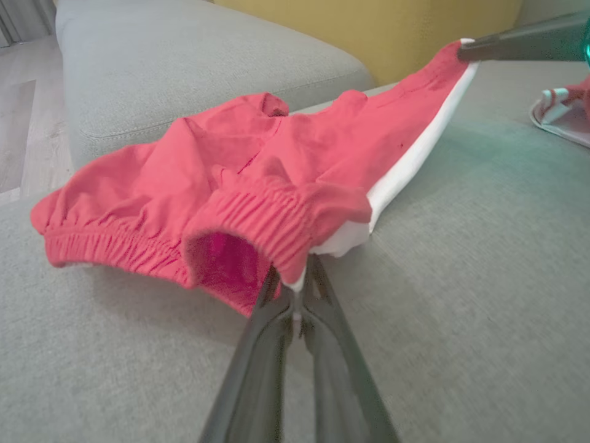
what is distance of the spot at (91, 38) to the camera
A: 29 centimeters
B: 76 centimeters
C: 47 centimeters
B
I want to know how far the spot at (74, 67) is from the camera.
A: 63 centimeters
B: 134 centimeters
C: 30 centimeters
A
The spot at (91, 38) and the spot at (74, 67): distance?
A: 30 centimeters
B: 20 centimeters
B
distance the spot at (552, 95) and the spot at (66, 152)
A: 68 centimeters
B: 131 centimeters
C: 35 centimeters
B
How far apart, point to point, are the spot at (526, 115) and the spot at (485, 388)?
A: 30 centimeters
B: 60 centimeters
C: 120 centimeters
A
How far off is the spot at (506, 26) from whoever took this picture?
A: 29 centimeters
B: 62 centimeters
B
